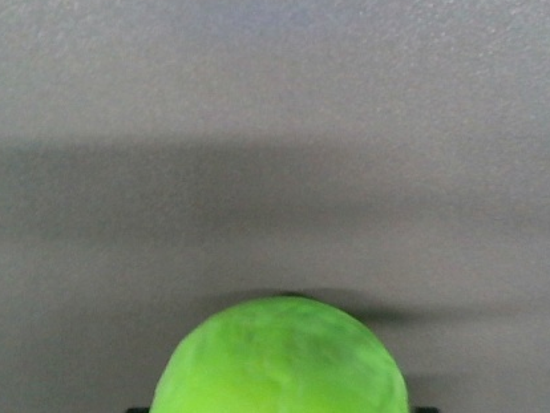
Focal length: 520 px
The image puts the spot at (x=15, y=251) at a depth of 16.1 centimetres.
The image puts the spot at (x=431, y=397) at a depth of 16.3 centimetres.
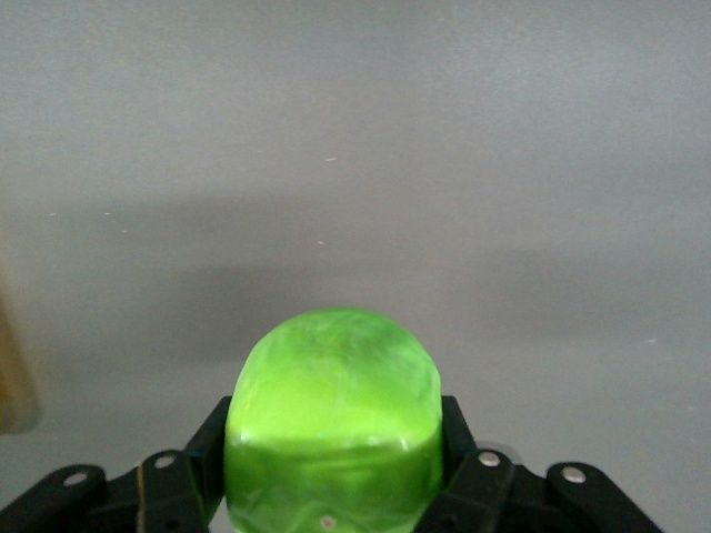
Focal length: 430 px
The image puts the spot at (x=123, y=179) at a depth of 30.8 centimetres.
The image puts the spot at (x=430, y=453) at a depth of 11.7 centimetres.
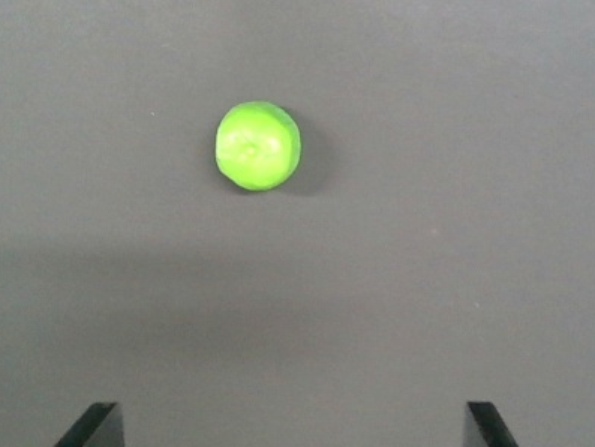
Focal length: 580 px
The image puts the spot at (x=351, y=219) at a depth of 55.5 centimetres.
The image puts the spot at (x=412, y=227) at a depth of 55.2 centimetres.
